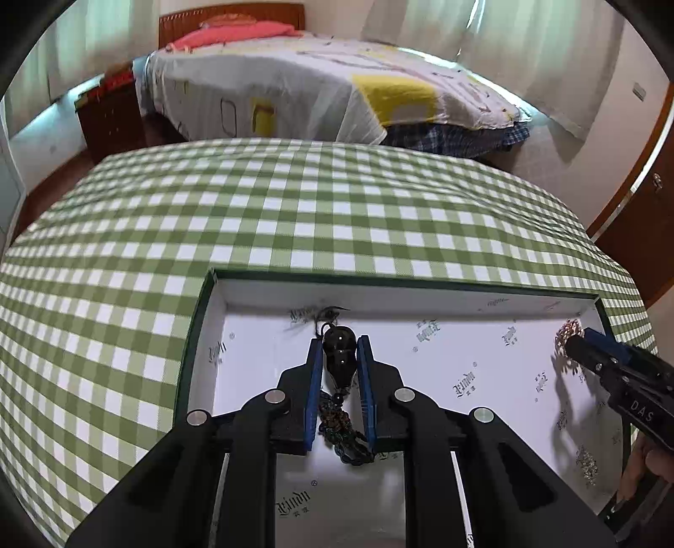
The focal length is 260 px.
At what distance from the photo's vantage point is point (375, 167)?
0.899 ft

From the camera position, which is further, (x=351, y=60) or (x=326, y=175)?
(x=351, y=60)

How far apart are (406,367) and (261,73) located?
0.55 metres

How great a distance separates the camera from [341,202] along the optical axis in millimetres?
211

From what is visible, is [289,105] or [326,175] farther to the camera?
[289,105]

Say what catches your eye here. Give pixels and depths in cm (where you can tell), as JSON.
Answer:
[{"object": "green-and-white checked cloth", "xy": [295, 211], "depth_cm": 19.9}, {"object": "dark wooden nightstand", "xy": [110, 118]}, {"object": "dark gourd-shaped pendant", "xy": [339, 358], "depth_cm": 11.8}, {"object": "bed", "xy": [316, 84], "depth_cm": 31.4}, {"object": "brooch", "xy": [567, 337]}, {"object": "white-lined box", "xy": [270, 291], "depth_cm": 12.9}]

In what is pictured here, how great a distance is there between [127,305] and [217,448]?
0.13 metres

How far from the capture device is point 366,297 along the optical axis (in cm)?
13.7

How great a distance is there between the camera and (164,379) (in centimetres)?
11.3

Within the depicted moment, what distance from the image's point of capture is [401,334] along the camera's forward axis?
149 millimetres

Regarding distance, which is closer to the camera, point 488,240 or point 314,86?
point 488,240

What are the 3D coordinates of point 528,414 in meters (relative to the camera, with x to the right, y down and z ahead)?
(0.131, 0.092, 0.126)

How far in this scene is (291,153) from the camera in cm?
25.3

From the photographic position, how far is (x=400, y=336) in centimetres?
14.9

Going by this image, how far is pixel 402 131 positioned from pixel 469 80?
95.0cm

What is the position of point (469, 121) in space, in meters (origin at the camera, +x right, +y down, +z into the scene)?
(0.352, -0.438, 0.542)

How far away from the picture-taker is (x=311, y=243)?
0.18 m

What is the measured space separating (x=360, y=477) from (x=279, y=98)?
20.81 inches
